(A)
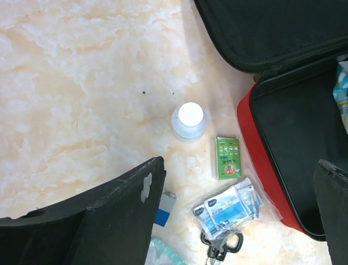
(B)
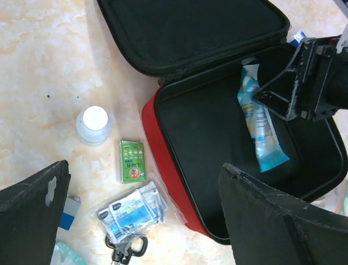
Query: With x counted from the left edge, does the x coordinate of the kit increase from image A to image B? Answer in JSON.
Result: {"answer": "no"}
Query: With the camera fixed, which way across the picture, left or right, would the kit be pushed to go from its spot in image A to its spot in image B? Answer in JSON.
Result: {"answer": "left"}
